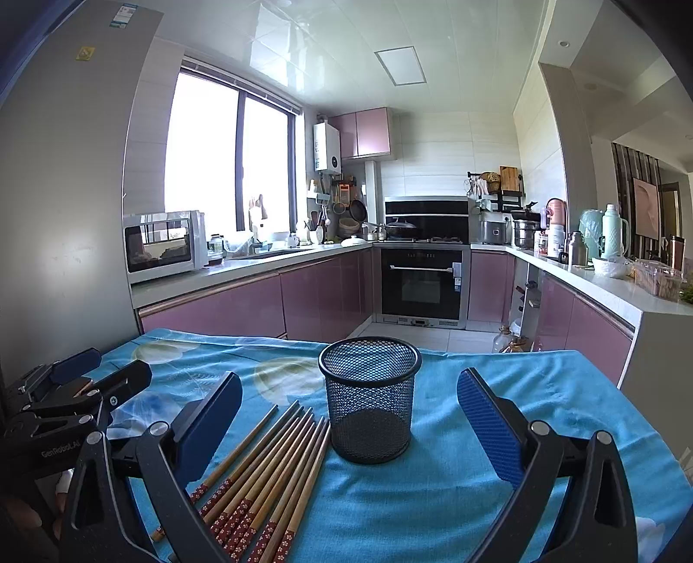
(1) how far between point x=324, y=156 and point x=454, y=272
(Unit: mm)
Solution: 1662 millimetres
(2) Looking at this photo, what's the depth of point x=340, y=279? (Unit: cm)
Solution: 191.3 centimetres
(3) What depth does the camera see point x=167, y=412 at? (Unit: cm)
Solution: 27.0 centimetres
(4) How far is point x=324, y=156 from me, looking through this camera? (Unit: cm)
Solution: 236.6 centimetres
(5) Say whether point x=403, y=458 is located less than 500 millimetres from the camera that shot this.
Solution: yes
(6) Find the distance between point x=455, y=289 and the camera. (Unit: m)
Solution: 2.238 metres
